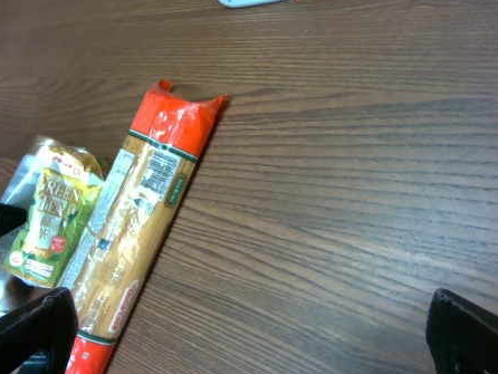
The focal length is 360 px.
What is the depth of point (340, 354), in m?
0.256
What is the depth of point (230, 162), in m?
0.338
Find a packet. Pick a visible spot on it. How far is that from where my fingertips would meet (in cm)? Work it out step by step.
Where the fingertips would meet: at (249, 308), depth ≈ 9.5 cm
Packet: at (68, 188), depth ≈ 35.6 cm
Ahead = object depth − fingertip depth = 35.6 − 9.5 = 26.1 cm
Right of the fingertips ≈ -17.9 cm
Down from the fingertips ≈ -2.3 cm
Total distance = √(ahead² + right² + down²) = √(26.1² + (-17.9)² + (-2.3)²) = 31.7 cm
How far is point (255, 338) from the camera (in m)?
0.284
